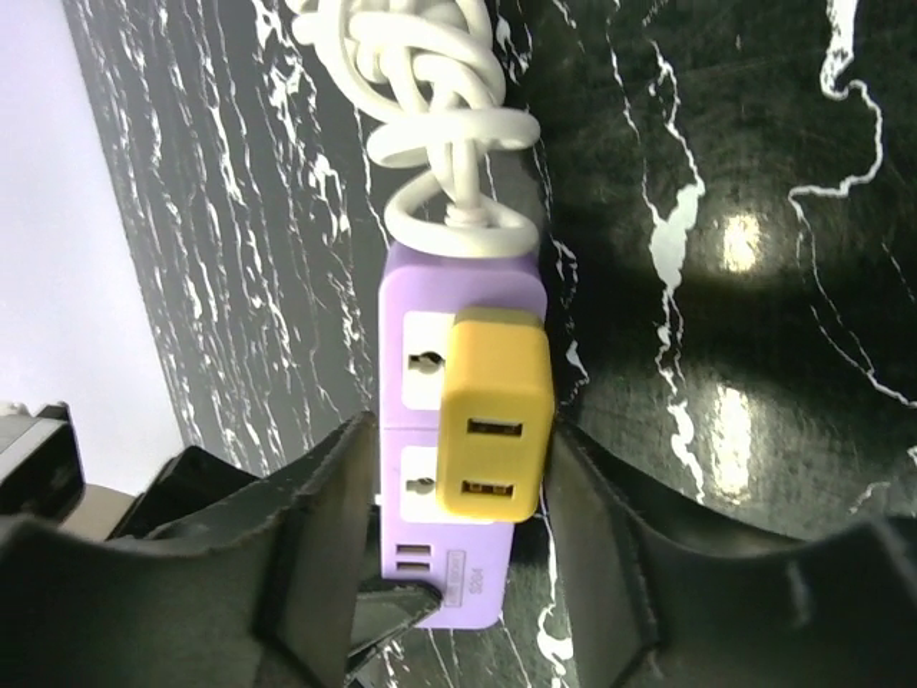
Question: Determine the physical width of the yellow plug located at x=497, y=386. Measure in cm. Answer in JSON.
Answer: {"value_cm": 2.5}

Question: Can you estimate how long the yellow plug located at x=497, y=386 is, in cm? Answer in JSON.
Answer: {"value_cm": 5.5}

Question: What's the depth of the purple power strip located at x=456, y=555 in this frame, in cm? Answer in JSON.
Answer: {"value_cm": 20.9}

